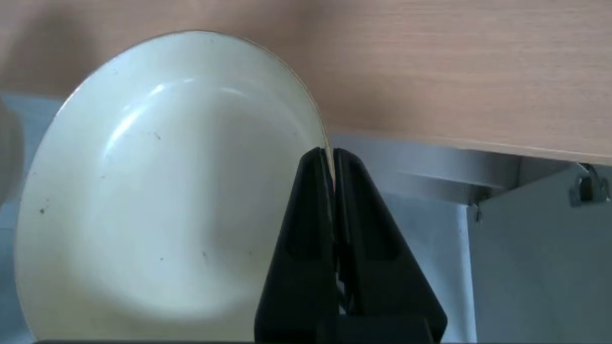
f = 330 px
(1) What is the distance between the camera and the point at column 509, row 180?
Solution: Looks like 52.8 centimeters.
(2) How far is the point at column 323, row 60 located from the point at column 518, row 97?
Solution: Roughly 13.5 centimeters.
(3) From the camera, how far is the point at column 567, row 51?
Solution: I'd estimate 21.1 centimeters.
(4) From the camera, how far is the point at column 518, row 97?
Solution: The point at column 518, row 97 sits about 21.0 centimeters away.
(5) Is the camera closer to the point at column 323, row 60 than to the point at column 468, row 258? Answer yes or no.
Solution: Yes
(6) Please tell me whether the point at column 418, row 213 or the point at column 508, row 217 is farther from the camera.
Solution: That would be the point at column 418, row 213.
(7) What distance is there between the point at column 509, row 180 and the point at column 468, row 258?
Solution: Looks like 43.8 centimeters.
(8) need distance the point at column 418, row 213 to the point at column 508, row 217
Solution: Roughly 42.3 centimeters.
